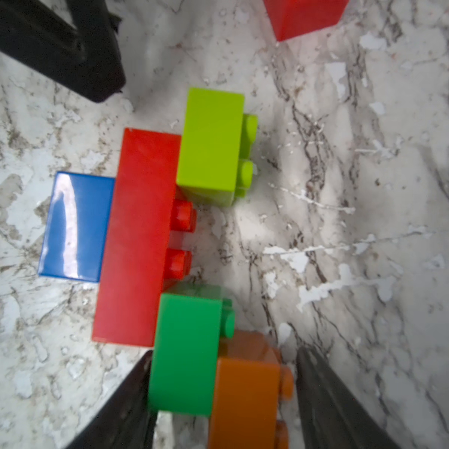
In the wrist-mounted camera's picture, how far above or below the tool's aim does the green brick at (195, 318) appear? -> up: 2.9 centimetres
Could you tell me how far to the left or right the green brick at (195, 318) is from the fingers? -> left: 0.9 centimetres
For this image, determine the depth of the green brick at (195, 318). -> about 7.6 centimetres
